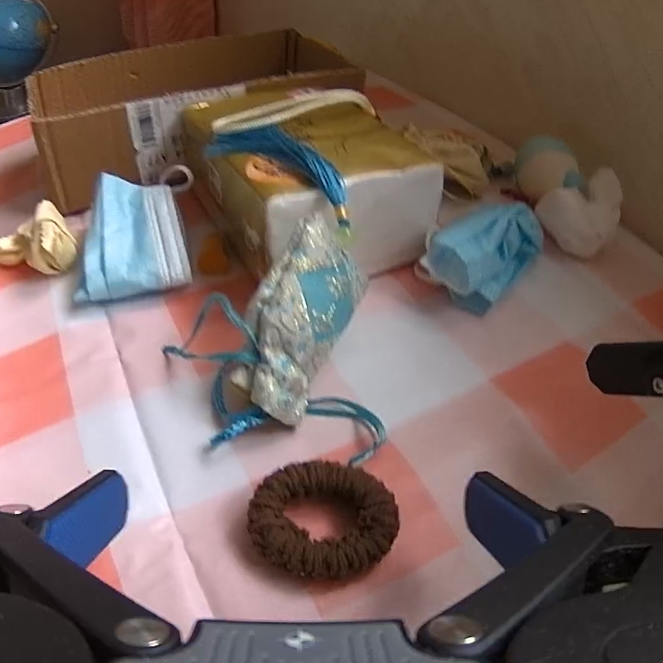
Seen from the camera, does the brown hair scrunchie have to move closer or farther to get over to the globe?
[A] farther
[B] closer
A
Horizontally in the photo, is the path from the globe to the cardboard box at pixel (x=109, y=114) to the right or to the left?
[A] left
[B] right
B
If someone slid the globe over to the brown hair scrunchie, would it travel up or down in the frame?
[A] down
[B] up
A
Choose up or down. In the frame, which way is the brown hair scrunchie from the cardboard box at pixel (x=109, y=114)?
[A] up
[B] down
B
